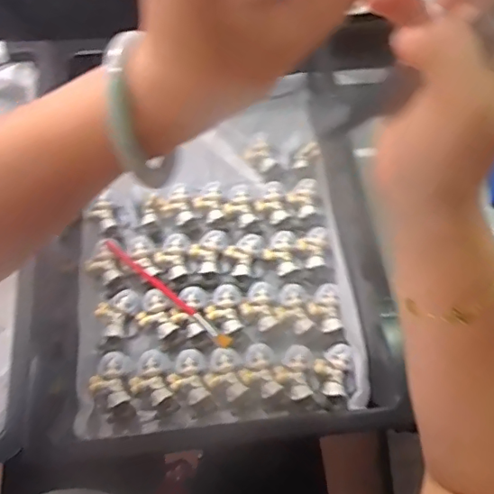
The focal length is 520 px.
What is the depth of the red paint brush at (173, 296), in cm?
52.9
